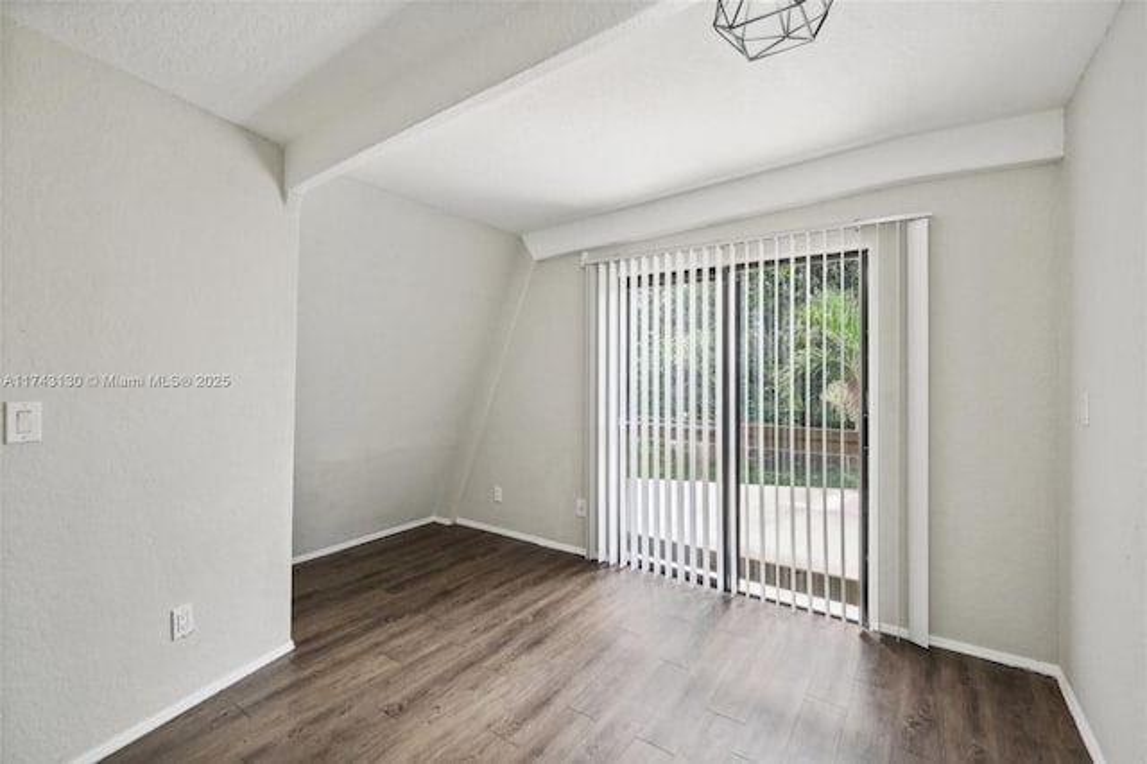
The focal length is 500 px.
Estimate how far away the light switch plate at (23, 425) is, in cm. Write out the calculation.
Opposite edges: (22, 401), (22, 443)
Actual span ≈ 13.0 cm
Span in the image = 443 - 401 = 42 px
Distance = focal length * actual span / span in the image = 500 * 13.0 / 42 = 154.8 cm
